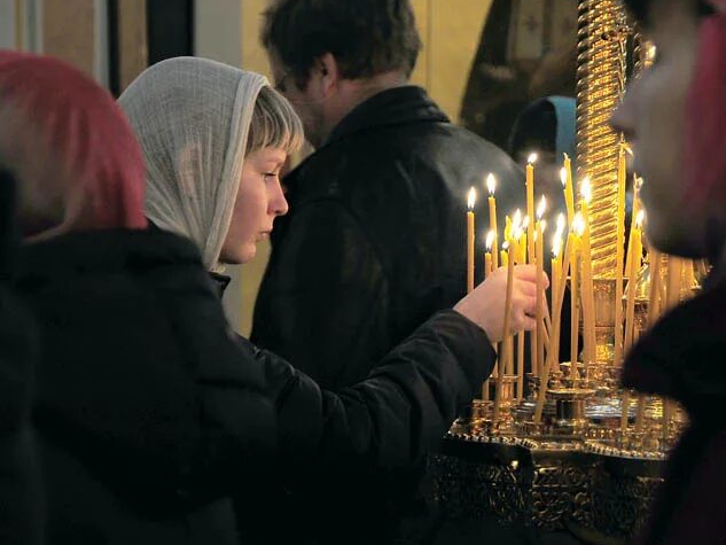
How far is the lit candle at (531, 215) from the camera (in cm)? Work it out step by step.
Edges: (531, 153), (530, 263)
Physical span ≈ 13.9 cm
Span in the image = sqrt((531 - 530)^2 + (263 - 153)^2) = 110 px
Focal length ≈ 2800 px
Distance from the camera = focal length * physical span / span in the image = 2800 * 13.9 / 110 = 353.8 cm
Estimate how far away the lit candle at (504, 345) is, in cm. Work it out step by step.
Edges: (509, 240), (502, 423)
Physical span ≈ 23.7 cm
Span in the image = sqrt((509 - 502)^2 + (423 - 240)^2) = 183 px
Distance from the camera = focal length * physical span / span in the image = 2800 * 23.7 / 183 = 362.6 cm
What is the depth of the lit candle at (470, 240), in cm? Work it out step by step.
Edges: (471, 188), (469, 292)
Physical span ≈ 13.7 cm
Span in the image = sqrt((471 - 469)^2 + (292 - 188)^2) = 104 px
Distance from the camera = focal length * physical span / span in the image = 2800 * 13.7 / 104 = 368.8 cm
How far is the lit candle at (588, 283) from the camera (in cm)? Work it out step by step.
Edges: (585, 176), (589, 365)
Physical span ≈ 24.6 cm
Span in the image = sqrt((589 - 585)^2 + (365 - 176)^2) = 189 px
Distance from the camera = focal length * physical span / span in the image = 2800 * 24.6 / 189 = 364.4 cm
